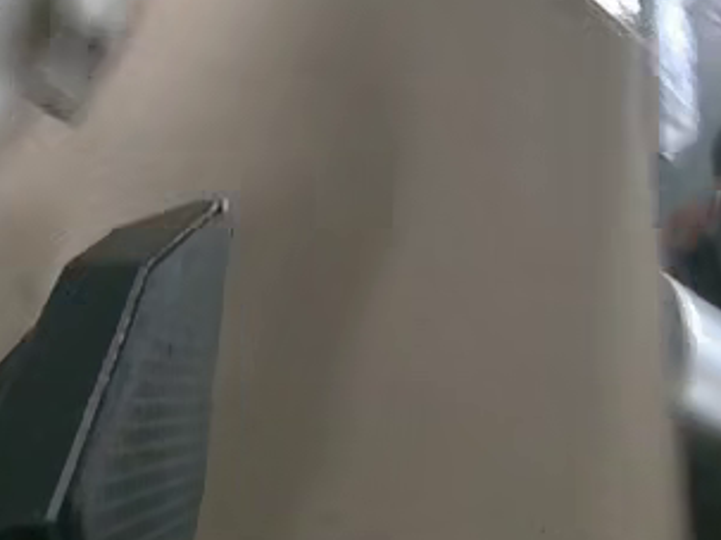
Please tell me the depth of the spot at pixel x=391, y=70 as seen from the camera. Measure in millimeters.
Roughly 194 millimeters from the viewpoint.
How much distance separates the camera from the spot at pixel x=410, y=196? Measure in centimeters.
18 centimeters from the camera.
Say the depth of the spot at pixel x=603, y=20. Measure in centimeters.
It's 24 centimeters away.
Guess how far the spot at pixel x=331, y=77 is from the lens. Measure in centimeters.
Approximately 19 centimeters.
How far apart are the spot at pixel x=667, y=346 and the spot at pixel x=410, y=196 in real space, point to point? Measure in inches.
2 inches
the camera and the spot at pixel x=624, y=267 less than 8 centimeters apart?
no
